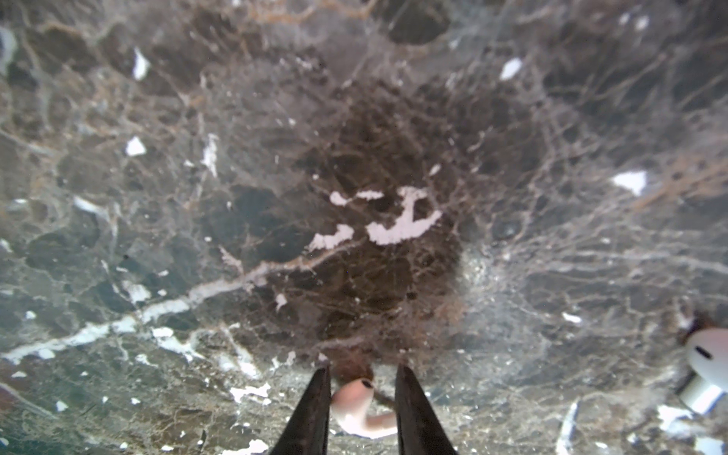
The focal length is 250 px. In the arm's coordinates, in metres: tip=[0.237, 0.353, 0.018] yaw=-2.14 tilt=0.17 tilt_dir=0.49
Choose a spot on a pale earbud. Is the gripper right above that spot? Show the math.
Pale earbud: pixel (353, 402)
Where the gripper would land: (358, 379)
Offset right in the picture ~ -0.002 m
Offset up in the picture ~ -0.007 m
Picture right, in the arm's axes = (cos(yaw), sin(yaw)) = (cos(-2.14), sin(-2.14)) = (-0.539, -0.842)
Picture up, in the arm's axes = (-sin(yaw), cos(yaw)) = (0.842, -0.539)
Move = offset right * picture right + offset up * picture up = -0.002 * (-0.539, -0.842) + (-0.007) * (0.842, -0.539) = (-0.005, 0.005) m
Goal = tip + move = (0.237, 0.353) + (-0.005, 0.005) = (0.232, 0.358) m
Length of the move = sqrt((-0.005)**2 + 0.005**2) = 0.007 m
Lined up (within 0.02 m)? 0.007 < 0.02, so yes
